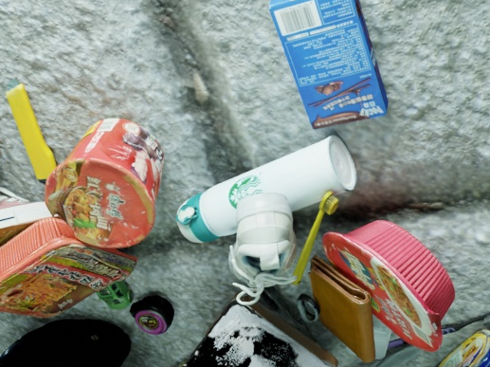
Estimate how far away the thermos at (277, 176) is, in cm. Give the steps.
Edges: (179, 231), (352, 158)
Real size across the line of sight ≈ 22.7 cm
Size in pixels = √((352 - 179)² + (231 - 158)²) = 188 px
Focal length ≈ 870 px
Distance from the camera = focal length · real size / size in pixels = 870 · 22.7 / 188 = 105.0 cm
